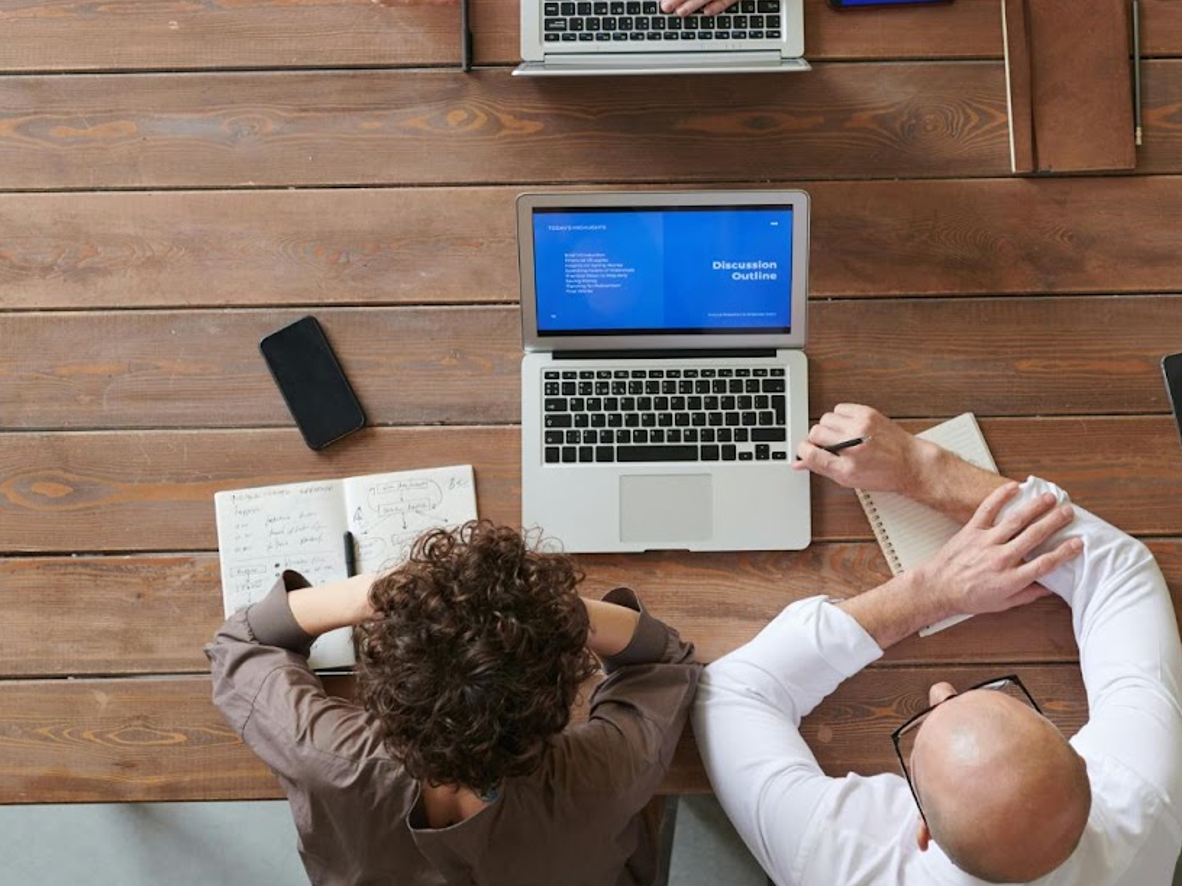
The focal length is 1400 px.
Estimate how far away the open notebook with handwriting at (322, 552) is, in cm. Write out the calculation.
Edge pixels: (215, 517), (477, 517)
True size across the line of sight ≈ 33.8 cm
Size in pixels = 477 - 215 = 262 px
Distance from the camera = focal length · true size / size in pixels = 1400 · 33.8 / 262 = 180.6 cm
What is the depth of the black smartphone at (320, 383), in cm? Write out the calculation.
Edge pixels: (284, 326), (341, 440)
True size across the line of sight ≈ 16.6 cm
Size in pixels = √((341 - 284)² + (440 - 326)²) = 127 px
Distance from the camera = focal length · true size / size in pixels = 1400 · 16.6 / 127 = 183.0 cm
